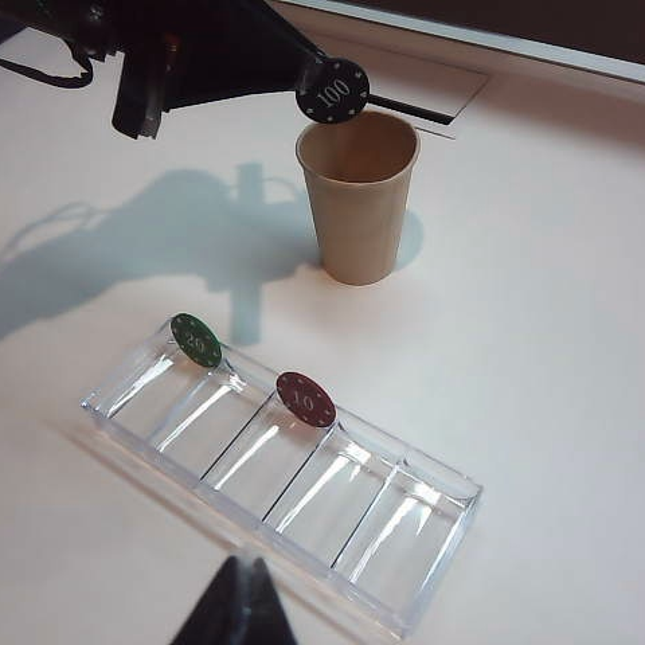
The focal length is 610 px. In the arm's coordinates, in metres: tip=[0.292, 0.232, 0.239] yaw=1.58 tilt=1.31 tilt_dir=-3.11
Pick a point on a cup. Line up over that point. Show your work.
Cup: at (359, 215)
Going straight down, the gripper lands: below the picture
Offset right in the picture ≈ 0.027 m
Offset up in the picture ≈ 0.253 m
Picture right, in the arm's axes = (cos(yaw), sin(yaw)) = (cos(1.58), sin(1.58)) = (-0.009, 1.000)
Picture up, in the arm's axes = (-sin(yaw), cos(yaw)) = (-1.000, -0.009)
Move = offset right × picture right + offset up × picture up = 0.027 × (-0.009, 1.000) + 0.253 × (-1.000, -0.009) = (-0.253, 0.025) m
Target = tip + move = (0.292, 0.232) + (-0.253, 0.025) = (0.039, 0.257) m
Length of the move = √((-0.253)² + 0.025²) = 0.254 m
Already lined up (within 0.02 m)? 0.254 ≥ 0.02, so no
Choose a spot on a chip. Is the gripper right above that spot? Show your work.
Chip: at (333, 90)
Going straight down, the gripper lands: below the picture
Offset right in the picture ≈ 0.014 m
Offset up in the picture ≈ 0.264 m
Picture right, in the arm's axes = (cos(yaw), sin(yaw)) = (cos(1.58), sin(1.58)) = (-0.009, 1.000)
Picture up, in the arm's axes = (-sin(yaw), cos(yaw)) = (-1.000, -0.009)
Move = offset right × picture right + offset up × picture up = 0.014 × (-0.009, 1.000) + 0.264 × (-1.000, -0.009) = (-0.264, 0.012) m
Target = tip + move = (0.292, 0.232) + (-0.264, 0.012) = (0.028, 0.244) m
Length of the move = √((-0.264)² + 0.012²) = 0.264 m
Lined up (within 0.02 m)? 0.264 ≥ 0.02, so no
